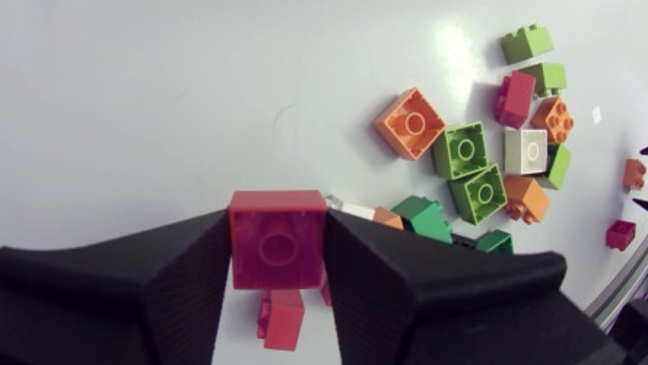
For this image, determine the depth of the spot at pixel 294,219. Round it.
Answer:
10 cm
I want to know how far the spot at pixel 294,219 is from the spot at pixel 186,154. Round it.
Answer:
12 cm
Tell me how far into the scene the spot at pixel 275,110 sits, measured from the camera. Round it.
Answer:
20 cm
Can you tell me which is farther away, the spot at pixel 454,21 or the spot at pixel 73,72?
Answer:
The spot at pixel 454,21
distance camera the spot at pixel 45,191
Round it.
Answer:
17 cm
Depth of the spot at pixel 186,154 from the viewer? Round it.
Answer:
19 cm
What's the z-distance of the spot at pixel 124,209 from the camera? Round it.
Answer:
18 cm
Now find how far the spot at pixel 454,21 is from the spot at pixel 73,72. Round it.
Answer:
28 cm
